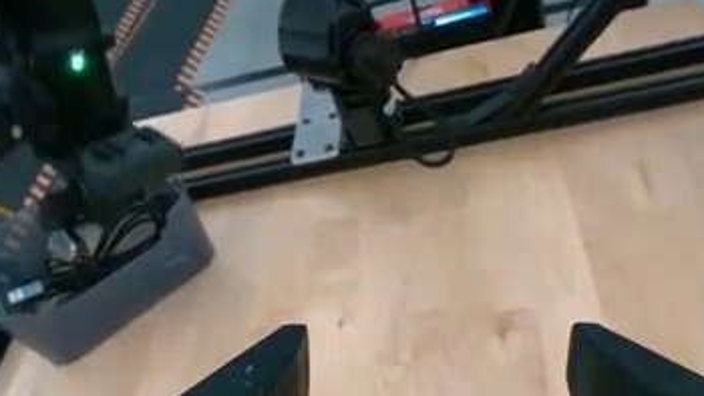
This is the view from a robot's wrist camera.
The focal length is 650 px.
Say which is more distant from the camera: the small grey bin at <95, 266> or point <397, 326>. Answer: small grey bin at <95, 266>
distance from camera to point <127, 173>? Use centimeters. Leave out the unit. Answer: 42.5
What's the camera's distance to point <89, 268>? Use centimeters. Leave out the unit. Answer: 59.1
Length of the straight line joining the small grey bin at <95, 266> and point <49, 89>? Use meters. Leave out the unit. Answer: 0.222
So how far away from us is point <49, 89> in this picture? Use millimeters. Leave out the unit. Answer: 412
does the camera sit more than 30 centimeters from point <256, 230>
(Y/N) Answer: Y.
